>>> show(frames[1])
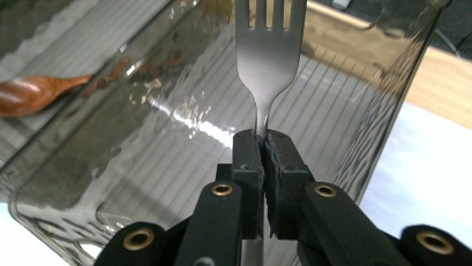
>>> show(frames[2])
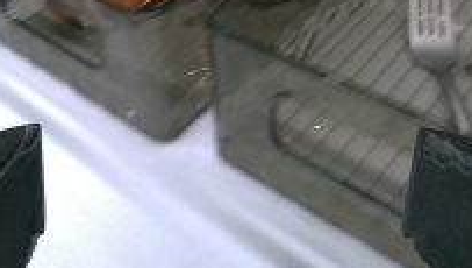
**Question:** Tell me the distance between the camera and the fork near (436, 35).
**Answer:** 28.8 cm

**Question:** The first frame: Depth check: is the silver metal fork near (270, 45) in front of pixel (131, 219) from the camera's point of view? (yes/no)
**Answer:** Yes

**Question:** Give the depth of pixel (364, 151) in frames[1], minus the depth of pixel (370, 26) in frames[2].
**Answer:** -14.5 cm

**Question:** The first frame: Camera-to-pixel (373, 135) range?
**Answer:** 15.7 cm

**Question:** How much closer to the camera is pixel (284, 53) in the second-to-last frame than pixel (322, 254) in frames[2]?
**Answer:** 11.8 cm

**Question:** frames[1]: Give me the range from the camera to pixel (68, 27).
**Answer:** 27.6 cm

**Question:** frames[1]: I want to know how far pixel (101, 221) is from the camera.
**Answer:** 19.5 cm

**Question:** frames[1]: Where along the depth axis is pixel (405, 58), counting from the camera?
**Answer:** 18.3 cm

